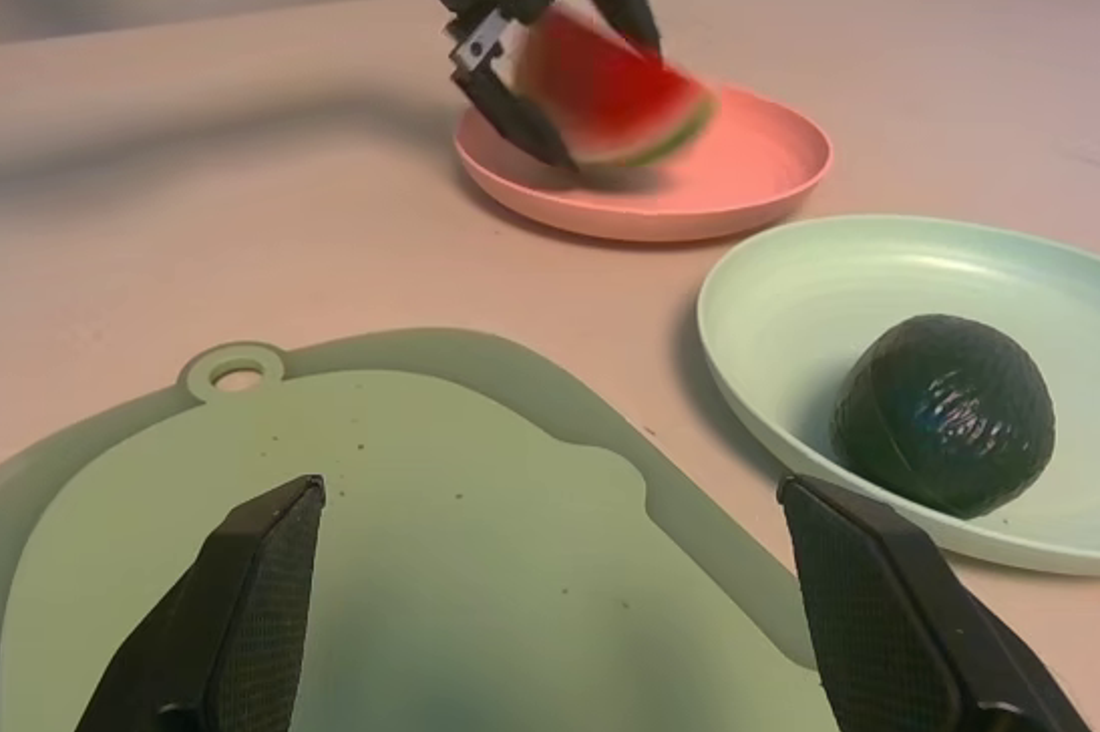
- Which way does the watermelon slide in the picture if it's pulled away from the avocado, right or left?
- Left.
- In image pixels, stepping by dx = x of the watermelon minus x of the avocado moves you which way, right or left?
- Left.
- Taking image rows numbered from the bottom, is the row of the avocado minus the row of the watermelon negative or positive?
- Negative.
- A graduated filter darkens the photo progressively toward its top edge. Which of the watermelon or the avocado gets darkened more?
- The watermelon.
